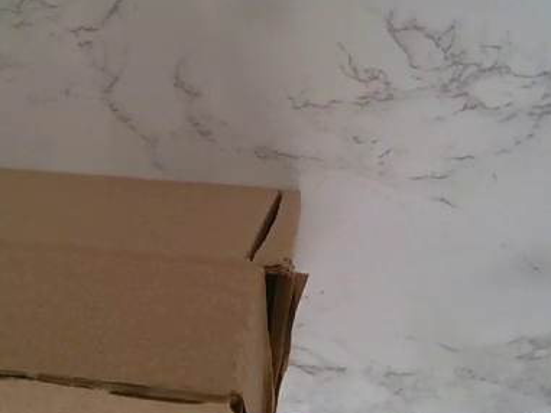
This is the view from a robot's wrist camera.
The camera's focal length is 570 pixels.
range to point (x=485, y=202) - 26.8 cm
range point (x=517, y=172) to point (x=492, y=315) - 6.8 cm
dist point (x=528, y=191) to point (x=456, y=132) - 4.3 cm
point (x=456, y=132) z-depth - 26.7 cm
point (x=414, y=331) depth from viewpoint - 27.5 cm
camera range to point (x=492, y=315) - 27.2 cm
